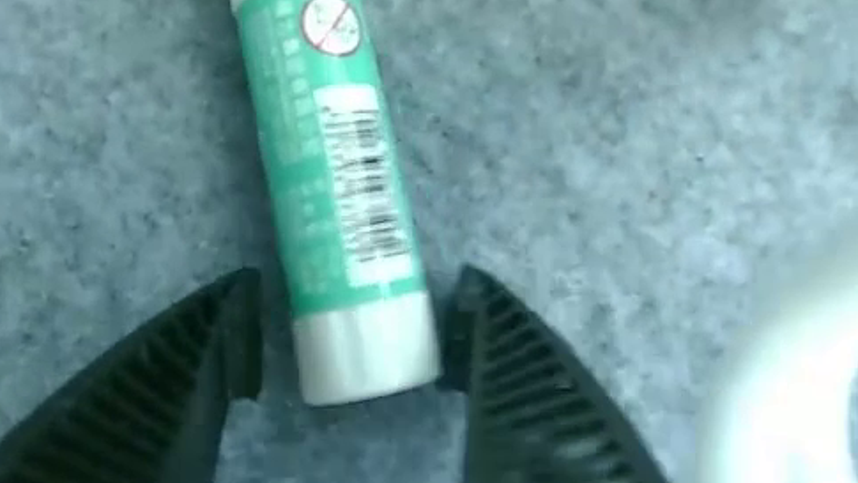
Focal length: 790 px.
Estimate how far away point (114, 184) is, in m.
0.125
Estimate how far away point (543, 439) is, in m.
0.089
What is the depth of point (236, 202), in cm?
12.5
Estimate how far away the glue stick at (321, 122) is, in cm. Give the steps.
True size ≈ 2.0 cm
Edge pixels: (259, 134), (388, 110)
Size in pixels = √((388 - 259)² + (134 - 110)²) = 131 px
Depth = focal length · true size / size in pixels = 790 · 2.0 / 131 = 12.1 cm
